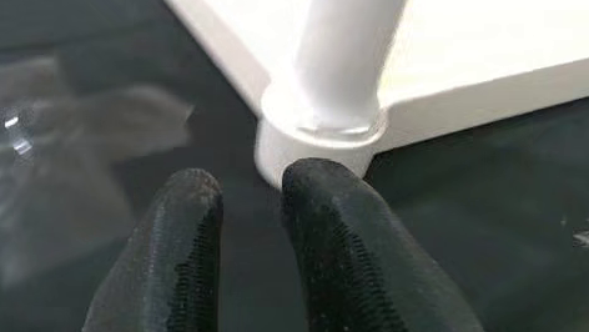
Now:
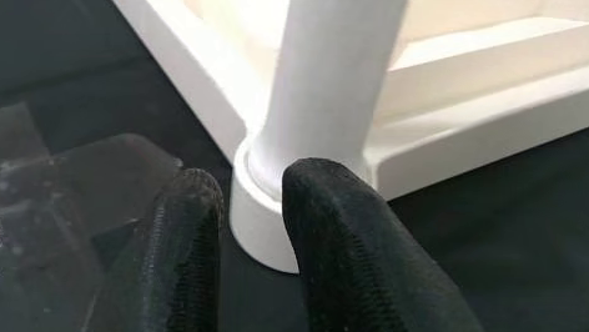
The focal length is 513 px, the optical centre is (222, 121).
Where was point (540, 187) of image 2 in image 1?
[520, 144]
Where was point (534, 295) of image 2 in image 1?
[504, 229]
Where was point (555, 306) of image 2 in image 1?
[522, 239]
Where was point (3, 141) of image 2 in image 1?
[33, 85]
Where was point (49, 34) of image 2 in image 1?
out of view
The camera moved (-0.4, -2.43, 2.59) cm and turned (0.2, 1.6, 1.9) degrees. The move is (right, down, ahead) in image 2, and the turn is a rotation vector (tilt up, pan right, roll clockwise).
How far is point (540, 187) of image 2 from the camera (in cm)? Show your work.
In image 1: (520, 144)
Lens distortion: small
Without the rotation = (520, 144) rotated by (-0.2, -1.6, -1.9) degrees = (502, 136)
Parallax in y = 136 − 187 = -51 px
Pixels from centre = 136 − 121 = 15 px
Depth = (focal length × move down − pixels from centre × move ahead) ÷ parallax = (513 × (-2.43) − 15 × 2.59) ÷ (-51) = (-1246.59 − 38.85) ÷ (-51) = -1285.44 ÷ (-51) = 25.2 cm
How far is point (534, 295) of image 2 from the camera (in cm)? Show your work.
In image 1: (504, 229)
Lens distortion: small
Without the rotation = (504, 229) rotated by (-0.2, -1.6, -1.9) degrees = (489, 220)
Parallax in y = 220 − 295 = -75 px
Pixels from centre = 220 − 121 = 99 px
Depth = (focal length × move down − pixels from centre × move ahead) ÷ parallax = (513 × (-2.43) − 99 × 2.59) ÷ (-75) = (-1246.59 − 256.41) ÷ (-75) = -1503 ÷ (-75) = 20.0 cm
